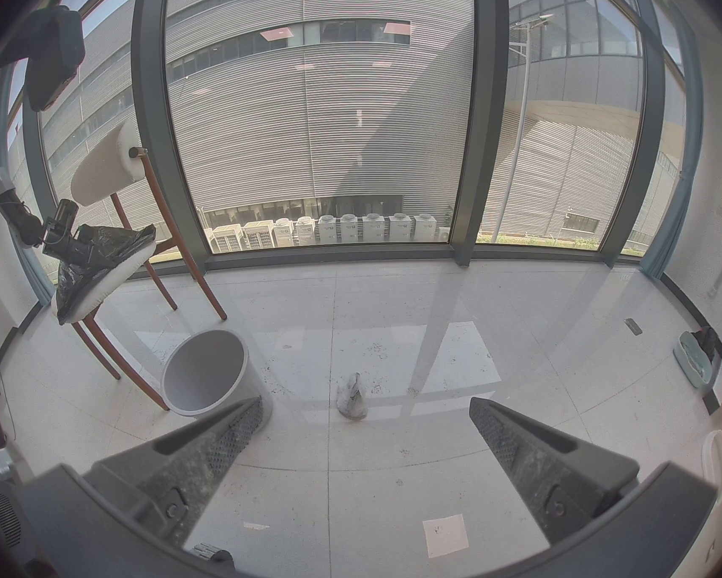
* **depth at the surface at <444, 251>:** 114.2 cm.
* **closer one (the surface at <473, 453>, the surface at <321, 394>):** The surface at <473, 453>.
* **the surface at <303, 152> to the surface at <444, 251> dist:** 86.1 cm.
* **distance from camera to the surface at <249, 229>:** 108.6 cm.
